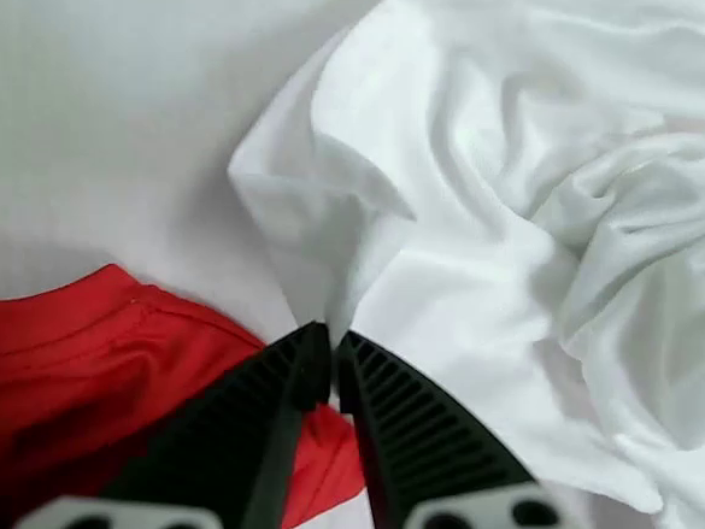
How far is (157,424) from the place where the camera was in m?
0.19

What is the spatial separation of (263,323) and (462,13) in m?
0.13

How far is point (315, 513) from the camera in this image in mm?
213

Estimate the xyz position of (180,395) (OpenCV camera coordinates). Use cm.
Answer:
(-6.2, 4.7, 19.7)

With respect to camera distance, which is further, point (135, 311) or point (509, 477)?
point (135, 311)

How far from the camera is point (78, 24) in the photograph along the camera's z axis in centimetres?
18.9

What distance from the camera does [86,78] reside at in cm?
19.2

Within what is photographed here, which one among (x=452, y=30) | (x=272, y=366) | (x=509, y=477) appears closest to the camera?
(x=509, y=477)

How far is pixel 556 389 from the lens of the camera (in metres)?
0.20

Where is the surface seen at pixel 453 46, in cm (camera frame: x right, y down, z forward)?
(3.5, -7.5, 18.7)

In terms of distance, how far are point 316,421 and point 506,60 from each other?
14.7 cm

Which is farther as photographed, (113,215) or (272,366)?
(113,215)

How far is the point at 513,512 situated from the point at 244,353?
139mm

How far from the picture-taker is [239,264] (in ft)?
0.66

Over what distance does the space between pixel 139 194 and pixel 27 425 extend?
88 mm

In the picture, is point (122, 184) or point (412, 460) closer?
point (412, 460)

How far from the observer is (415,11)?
0.18m

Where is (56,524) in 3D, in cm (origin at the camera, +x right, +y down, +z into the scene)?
(-3.8, 3.4, 7.1)

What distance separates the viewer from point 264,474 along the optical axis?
3.49 inches

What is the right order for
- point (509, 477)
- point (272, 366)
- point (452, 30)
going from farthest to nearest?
point (452, 30) → point (272, 366) → point (509, 477)

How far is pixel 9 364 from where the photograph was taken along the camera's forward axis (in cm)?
18.4

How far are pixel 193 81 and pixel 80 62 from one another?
0.04m

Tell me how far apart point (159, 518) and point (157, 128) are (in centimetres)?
15.2
